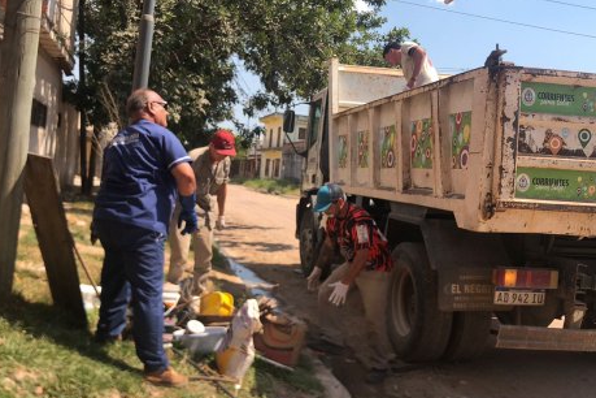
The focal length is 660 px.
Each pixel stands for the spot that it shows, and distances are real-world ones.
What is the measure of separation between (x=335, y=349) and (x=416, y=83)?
9.79 ft

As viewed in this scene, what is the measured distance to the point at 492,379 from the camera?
5.48 metres

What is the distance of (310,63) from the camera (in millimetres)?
15072

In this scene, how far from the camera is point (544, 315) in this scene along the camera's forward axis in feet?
17.1

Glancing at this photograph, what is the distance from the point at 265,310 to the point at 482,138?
2.08 metres

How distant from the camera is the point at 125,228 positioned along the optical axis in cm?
386

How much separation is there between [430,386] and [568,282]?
1.33 m

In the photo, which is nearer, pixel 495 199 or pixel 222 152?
pixel 495 199

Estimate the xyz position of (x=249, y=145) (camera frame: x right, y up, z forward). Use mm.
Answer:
(-1386, 1555, 19209)

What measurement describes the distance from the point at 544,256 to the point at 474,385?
117 cm

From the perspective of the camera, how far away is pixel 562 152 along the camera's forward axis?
465 centimetres

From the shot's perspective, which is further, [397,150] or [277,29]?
[277,29]

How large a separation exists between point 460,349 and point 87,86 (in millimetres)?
14238

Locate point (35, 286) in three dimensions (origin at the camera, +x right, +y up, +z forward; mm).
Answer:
(-2065, -690, 5231)

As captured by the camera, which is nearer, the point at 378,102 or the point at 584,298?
the point at 584,298

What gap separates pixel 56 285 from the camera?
4577 millimetres

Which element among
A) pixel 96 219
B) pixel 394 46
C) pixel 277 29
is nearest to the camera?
pixel 96 219

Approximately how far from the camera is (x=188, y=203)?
4.25m

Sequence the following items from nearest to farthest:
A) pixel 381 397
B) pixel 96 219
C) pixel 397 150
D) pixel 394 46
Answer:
1. pixel 96 219
2. pixel 381 397
3. pixel 397 150
4. pixel 394 46

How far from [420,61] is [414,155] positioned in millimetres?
1674

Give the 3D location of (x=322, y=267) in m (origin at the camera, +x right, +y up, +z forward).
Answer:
(0.28, -0.77, 7.48)

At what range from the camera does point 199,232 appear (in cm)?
600

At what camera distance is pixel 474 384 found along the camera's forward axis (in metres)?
5.34
